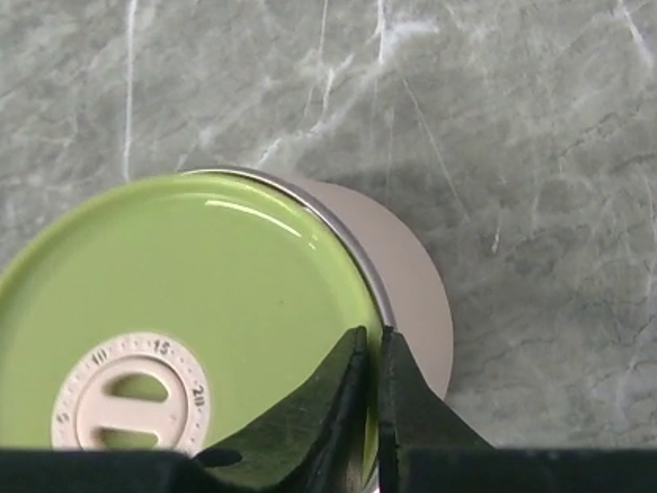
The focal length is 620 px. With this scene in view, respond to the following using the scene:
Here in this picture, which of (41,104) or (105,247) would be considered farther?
(41,104)

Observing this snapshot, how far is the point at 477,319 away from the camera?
0.21 meters

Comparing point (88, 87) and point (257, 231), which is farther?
point (88, 87)

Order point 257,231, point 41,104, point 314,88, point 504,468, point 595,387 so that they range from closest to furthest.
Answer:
point 504,468
point 257,231
point 595,387
point 314,88
point 41,104

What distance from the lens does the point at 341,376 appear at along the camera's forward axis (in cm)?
11.1

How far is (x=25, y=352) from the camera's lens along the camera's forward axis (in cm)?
18.2

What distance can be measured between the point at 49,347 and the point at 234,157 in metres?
0.11

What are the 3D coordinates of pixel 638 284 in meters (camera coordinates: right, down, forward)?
(0.099, 0.012, 0.186)

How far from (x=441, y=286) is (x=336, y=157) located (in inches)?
2.48

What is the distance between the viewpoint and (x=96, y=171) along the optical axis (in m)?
0.29

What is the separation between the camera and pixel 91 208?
0.594 feet

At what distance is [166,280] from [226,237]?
0.02 meters

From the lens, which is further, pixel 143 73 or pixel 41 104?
pixel 41 104

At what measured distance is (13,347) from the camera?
0.601 ft

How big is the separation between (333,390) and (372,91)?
14.9cm

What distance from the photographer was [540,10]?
199 millimetres

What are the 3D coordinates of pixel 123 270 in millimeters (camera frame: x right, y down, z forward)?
(-56, 7, 176)

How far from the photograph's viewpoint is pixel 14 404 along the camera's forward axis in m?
0.18

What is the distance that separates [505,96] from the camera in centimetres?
20.5

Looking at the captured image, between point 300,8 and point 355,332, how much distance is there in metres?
0.15

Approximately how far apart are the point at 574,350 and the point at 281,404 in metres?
0.13

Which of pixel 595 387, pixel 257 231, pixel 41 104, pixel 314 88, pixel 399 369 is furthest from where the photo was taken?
pixel 41 104

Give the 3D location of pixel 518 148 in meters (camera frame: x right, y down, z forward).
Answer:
(0.064, -0.033, 0.203)
